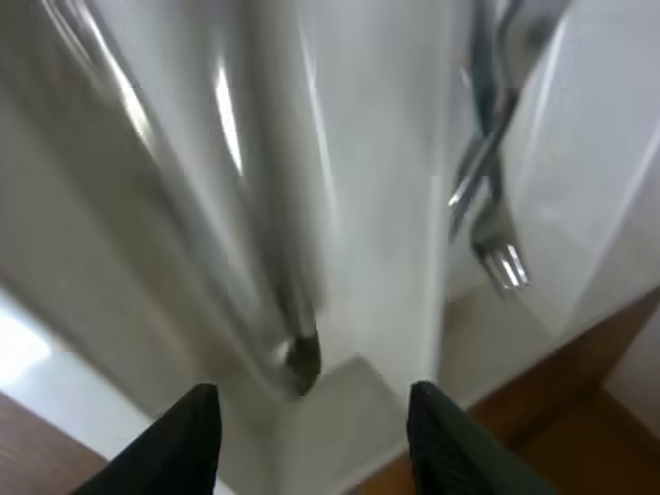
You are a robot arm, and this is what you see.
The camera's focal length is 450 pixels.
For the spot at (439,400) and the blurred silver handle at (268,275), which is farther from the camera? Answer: The blurred silver handle at (268,275).
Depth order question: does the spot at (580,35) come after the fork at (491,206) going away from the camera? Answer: Nope.
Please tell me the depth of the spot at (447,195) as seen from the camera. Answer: 21 centimeters.
